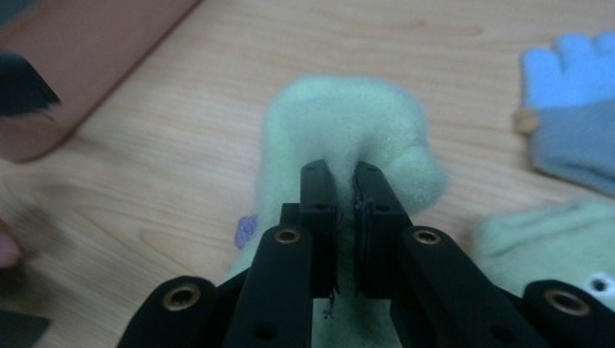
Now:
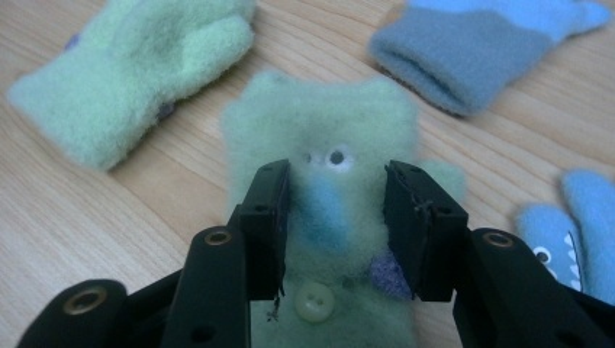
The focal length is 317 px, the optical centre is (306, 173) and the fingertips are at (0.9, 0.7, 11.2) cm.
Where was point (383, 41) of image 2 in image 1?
[560, 158]
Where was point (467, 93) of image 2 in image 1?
out of view
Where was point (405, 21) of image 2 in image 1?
[552, 128]
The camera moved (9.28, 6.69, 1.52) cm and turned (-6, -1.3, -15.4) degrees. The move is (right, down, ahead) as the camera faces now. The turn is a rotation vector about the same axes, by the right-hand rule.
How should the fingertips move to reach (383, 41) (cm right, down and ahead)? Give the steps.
Match in image 1: (560, 158)
Lens distortion: small
Without the rotation = (560, 158) rotated by (6, 1.3, 15.4) degrees = (571, 195)
Parallax in x = 571 - 383 = 188 px
Pixels from centre = 571 - 306 = 265 px
Depth = (focal length * move right - pixels from centre * move ahead) / parallax = (317 * 9.28 - 265 * 1.52) / 188 = (2941.76 - 402.8) / 188 = 2538.96 / 188 = 13.5 cm
Right of the camera = (x - centre x) * depth / focal length = (383 - 306) * 13.5 / 317 = 3.3 cm
Down from the camera = (y - centre y) * depth / focal length = (41 - 173) * 13.5 / 317 = -5.6 cm
From the fingertips = (right, down, depth) - fingertips = (3.3, -5.6, 13.5) - (0.9, 0.7, 11.2) = (2.4, -6.3, 2.3) cm
Is that point where the fingertips would close? no
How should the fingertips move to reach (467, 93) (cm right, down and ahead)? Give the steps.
Match in image 1: out of view, so can't triangulate
Estimated depth: about 12.5 cm
Right of the camera = (x - centre x) * depth / focal length = (467 - 306) * 12.5 / 317 = 6.3 cm
Down from the camera = (y - centre y) * depth / focal length = (93 - 173) * 12.5 / 317 = -3.2 cm
From the fingertips = (right, down, depth) - fingertips = (6.3, -3.2, 12.5) - (0.9, 0.7, 11.2) = (5.4, -3.9, 1.3) cm
Is that point where the fingertips would close? no
